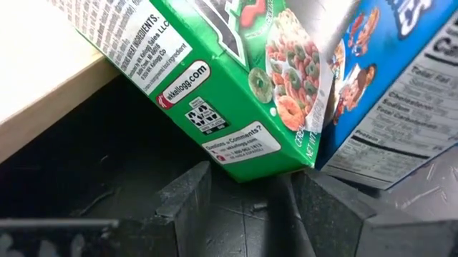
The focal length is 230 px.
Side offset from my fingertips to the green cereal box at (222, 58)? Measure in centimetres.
1.3 centimetres left
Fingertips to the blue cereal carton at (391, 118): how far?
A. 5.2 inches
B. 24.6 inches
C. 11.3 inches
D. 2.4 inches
D
